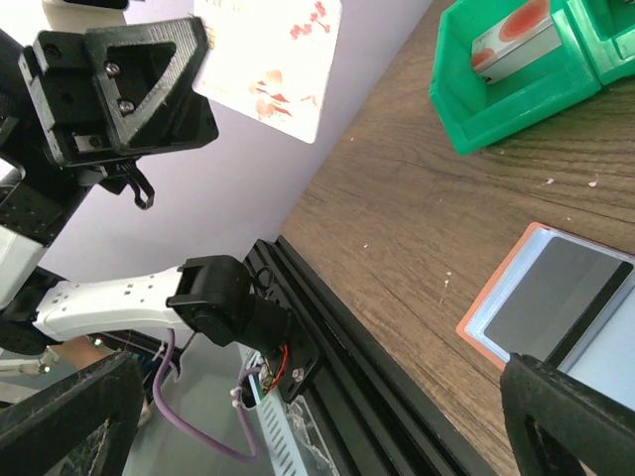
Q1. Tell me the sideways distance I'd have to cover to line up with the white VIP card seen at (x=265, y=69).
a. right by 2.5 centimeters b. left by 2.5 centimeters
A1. b. left by 2.5 centimeters

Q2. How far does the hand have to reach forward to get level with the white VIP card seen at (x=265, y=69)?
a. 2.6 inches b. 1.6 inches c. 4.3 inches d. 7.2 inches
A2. c. 4.3 inches

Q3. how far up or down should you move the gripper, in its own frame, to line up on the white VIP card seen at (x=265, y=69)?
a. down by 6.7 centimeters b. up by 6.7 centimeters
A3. b. up by 6.7 centimeters

